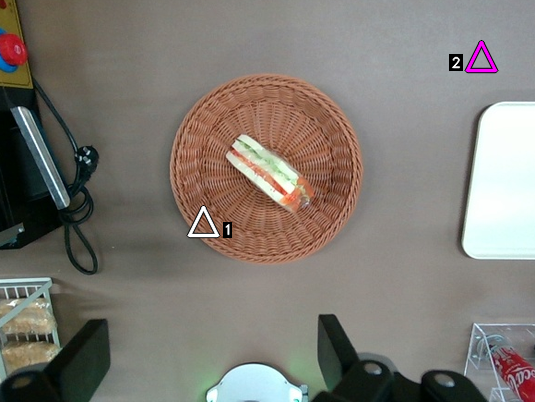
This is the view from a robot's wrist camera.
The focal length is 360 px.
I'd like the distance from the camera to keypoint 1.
around 578 millimeters

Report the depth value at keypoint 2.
around 553 millimeters

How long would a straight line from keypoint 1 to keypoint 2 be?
around 505 millimeters

